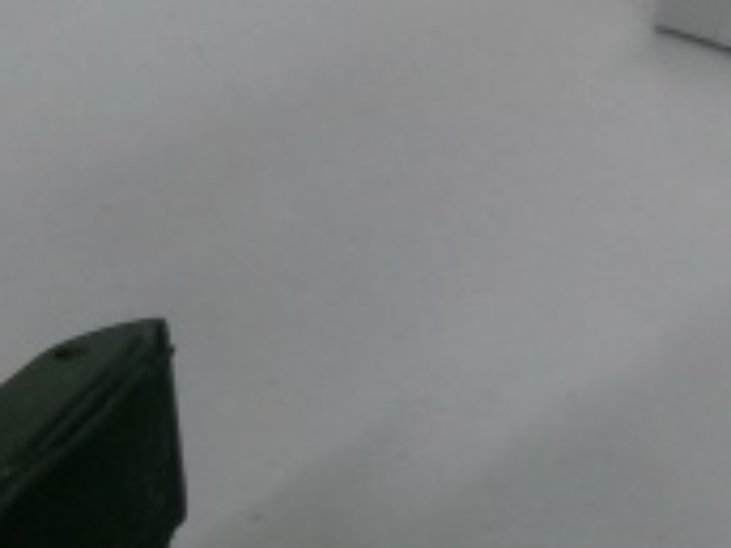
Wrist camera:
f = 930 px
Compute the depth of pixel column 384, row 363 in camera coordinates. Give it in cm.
~13.8 centimetres.
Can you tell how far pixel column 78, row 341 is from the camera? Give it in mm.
~91 millimetres.
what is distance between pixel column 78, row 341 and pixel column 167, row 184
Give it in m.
~0.068 metres.
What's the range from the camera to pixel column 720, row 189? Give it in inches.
~5.9 inches.
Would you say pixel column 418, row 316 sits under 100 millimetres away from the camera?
No.
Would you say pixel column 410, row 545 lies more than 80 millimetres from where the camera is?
Yes.
